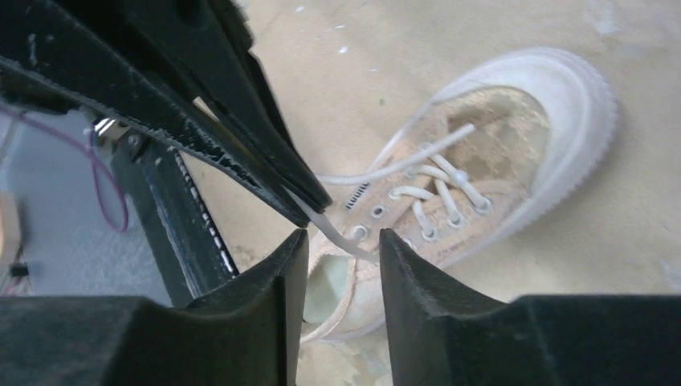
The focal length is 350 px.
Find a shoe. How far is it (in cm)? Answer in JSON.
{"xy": [509, 134], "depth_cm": 18.9}
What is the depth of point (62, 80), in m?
0.088
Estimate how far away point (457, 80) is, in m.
0.201
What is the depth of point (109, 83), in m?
0.092
